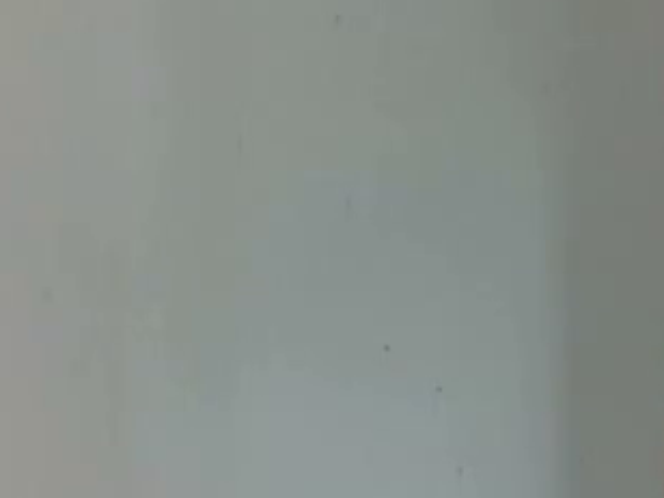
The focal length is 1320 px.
the spot at (568, 214) compared to the spot at (80, 471), nearer: spot at (80, 471)
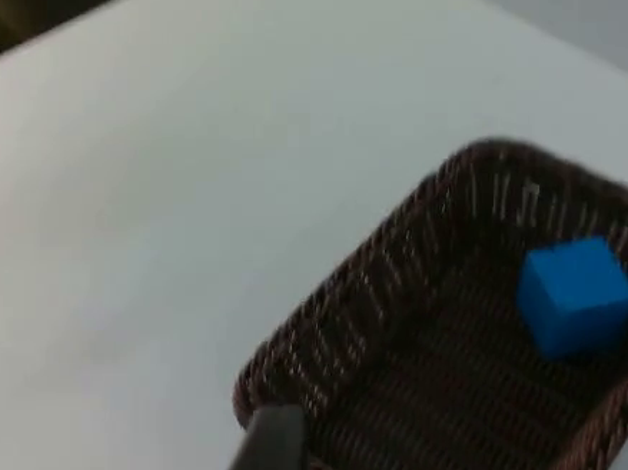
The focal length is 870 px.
the spot at (345, 210) compared to the spot at (582, 279), nearer: spot at (582, 279)
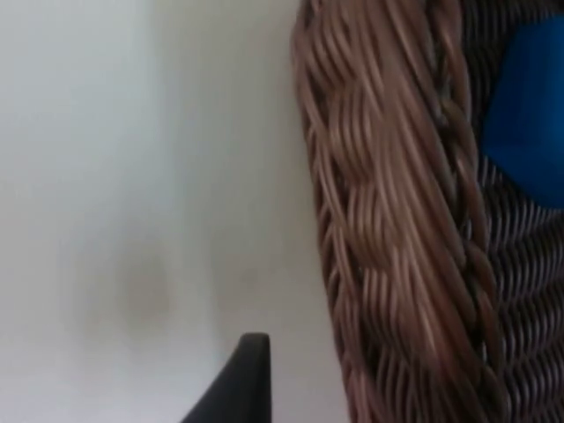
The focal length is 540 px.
the spot at (169, 35) compared to the spot at (539, 156), nearer: spot at (169, 35)
